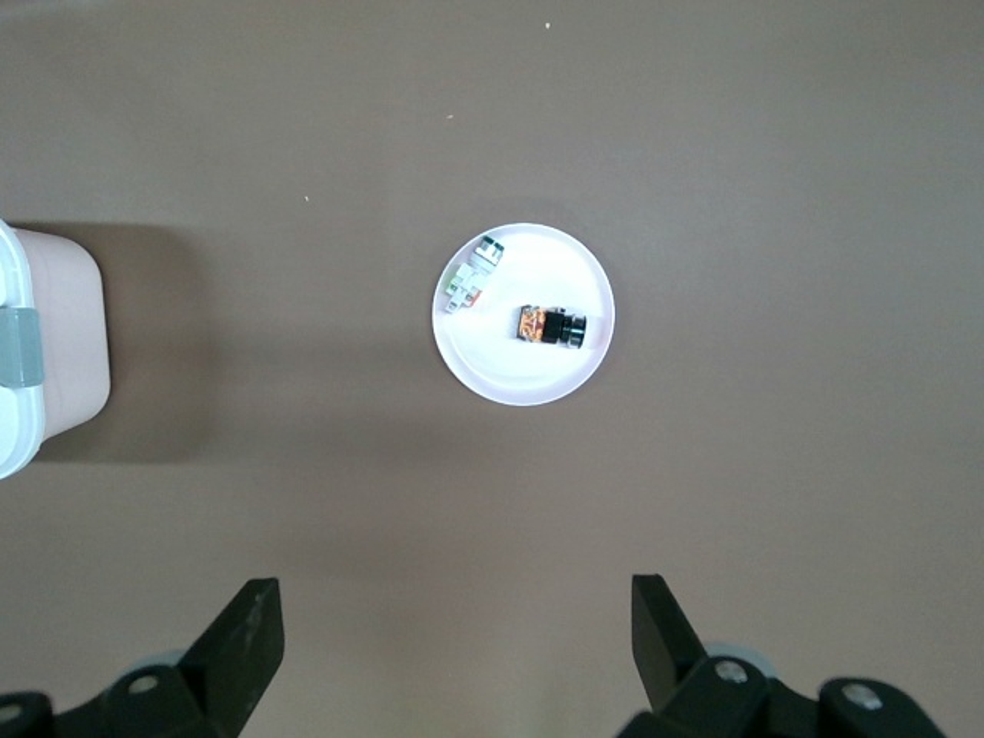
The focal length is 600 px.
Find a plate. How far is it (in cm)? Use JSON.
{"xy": [548, 269], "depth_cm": 60.8}
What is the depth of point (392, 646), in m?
0.68
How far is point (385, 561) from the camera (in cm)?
66.5
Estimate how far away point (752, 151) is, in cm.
59.0
